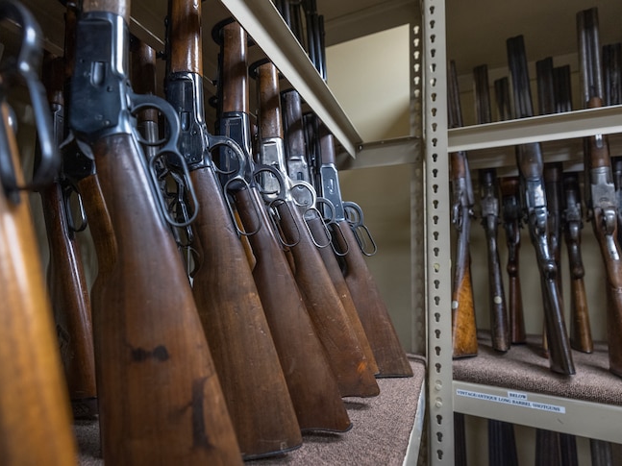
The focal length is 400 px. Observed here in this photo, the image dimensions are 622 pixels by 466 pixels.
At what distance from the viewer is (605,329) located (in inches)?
59.3

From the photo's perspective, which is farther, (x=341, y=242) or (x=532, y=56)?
(x=532, y=56)

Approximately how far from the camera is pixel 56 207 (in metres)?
0.58

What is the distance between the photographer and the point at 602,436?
930mm

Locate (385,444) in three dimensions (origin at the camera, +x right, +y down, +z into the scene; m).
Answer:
(0.10, 0.29, 0.56)

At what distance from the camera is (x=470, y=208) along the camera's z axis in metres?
1.40

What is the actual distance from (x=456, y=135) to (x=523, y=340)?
2.53ft

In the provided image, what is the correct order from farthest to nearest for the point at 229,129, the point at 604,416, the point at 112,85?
1. the point at 604,416
2. the point at 229,129
3. the point at 112,85

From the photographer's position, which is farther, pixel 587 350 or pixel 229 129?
pixel 587 350

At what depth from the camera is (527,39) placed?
152cm

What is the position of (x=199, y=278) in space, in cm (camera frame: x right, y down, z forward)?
(-14, 6, 50)

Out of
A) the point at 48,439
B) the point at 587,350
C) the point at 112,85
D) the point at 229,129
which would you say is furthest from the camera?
the point at 587,350

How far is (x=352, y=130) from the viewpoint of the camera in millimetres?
1202

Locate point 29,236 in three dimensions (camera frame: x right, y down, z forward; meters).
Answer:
(-0.20, 0.00, 0.26)

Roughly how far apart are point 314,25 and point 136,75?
62 cm

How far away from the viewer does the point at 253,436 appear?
448mm

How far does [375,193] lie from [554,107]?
0.68m

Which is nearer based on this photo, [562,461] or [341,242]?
[341,242]

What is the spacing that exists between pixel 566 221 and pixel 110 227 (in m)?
1.44

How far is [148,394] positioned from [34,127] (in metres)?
0.69

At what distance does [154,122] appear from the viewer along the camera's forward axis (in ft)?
2.28

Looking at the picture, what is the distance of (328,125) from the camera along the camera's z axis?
1018 millimetres

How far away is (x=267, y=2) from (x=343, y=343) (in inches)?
21.9
